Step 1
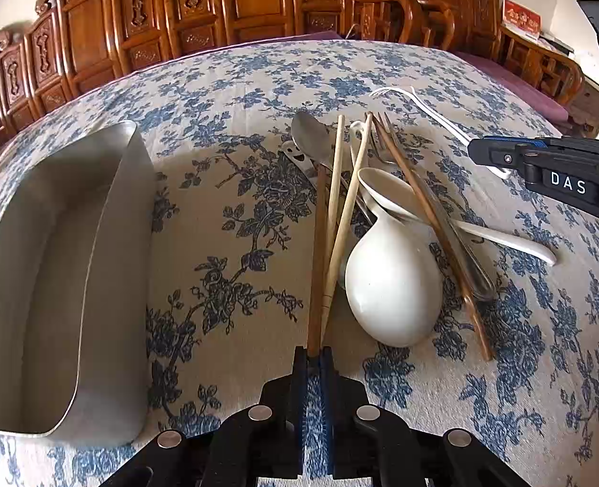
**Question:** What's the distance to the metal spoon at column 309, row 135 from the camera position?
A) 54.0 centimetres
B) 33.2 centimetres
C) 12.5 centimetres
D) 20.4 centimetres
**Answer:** D

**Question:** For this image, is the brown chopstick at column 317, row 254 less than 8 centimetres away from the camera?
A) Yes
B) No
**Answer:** B

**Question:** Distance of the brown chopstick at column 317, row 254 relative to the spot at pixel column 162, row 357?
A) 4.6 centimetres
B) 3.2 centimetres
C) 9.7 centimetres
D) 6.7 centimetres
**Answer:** C

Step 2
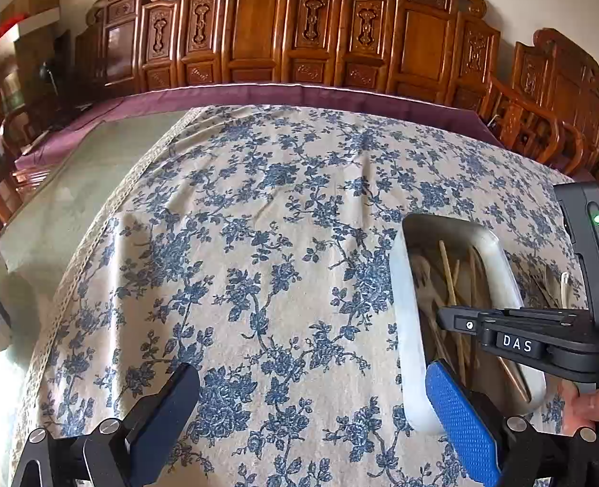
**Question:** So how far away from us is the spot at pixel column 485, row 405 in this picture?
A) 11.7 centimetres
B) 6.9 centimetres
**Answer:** B

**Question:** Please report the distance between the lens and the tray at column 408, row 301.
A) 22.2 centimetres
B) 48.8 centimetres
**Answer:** A

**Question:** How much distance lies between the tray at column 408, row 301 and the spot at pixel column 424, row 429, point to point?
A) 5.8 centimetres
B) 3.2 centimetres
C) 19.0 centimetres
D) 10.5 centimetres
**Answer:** D

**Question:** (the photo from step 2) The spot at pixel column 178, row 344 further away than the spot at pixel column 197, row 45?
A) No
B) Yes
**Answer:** A

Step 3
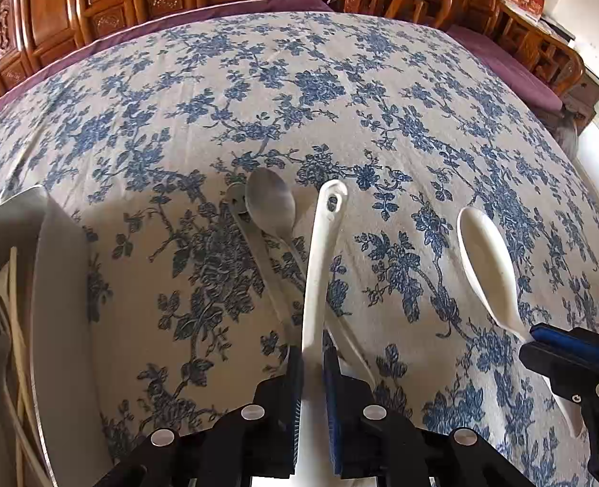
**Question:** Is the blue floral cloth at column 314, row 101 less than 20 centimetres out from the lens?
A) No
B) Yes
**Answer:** A

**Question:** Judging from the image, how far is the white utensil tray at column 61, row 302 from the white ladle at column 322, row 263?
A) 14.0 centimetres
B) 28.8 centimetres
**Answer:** A

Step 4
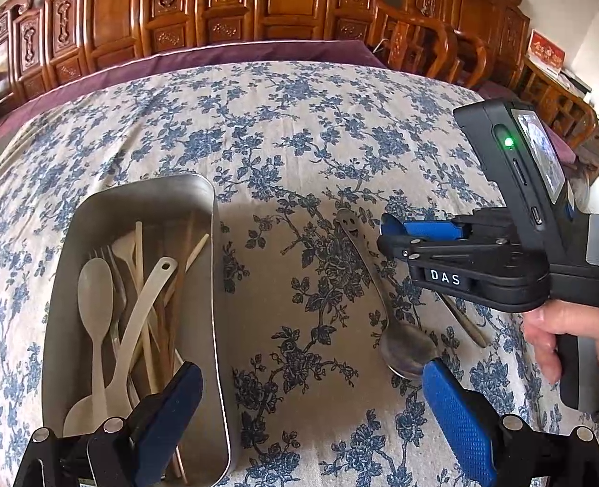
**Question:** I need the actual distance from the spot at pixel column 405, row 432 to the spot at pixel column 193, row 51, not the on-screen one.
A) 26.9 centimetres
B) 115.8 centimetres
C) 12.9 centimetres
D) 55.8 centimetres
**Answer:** B

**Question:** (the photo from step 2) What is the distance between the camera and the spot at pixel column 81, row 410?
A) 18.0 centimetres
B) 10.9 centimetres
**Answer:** A

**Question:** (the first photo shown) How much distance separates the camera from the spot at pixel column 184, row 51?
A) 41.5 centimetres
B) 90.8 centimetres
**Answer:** B

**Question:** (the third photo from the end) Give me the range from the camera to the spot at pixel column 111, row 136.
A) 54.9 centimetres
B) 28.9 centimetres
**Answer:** A

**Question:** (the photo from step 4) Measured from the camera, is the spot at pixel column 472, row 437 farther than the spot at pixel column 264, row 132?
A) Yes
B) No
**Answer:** B

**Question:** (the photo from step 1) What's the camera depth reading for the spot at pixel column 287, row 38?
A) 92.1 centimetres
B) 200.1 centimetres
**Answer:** A

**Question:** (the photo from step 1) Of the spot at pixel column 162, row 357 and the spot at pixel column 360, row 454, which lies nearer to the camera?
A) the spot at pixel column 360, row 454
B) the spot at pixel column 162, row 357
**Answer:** A

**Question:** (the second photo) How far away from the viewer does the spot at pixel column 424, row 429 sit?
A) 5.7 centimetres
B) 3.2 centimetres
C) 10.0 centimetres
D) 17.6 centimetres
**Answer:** D

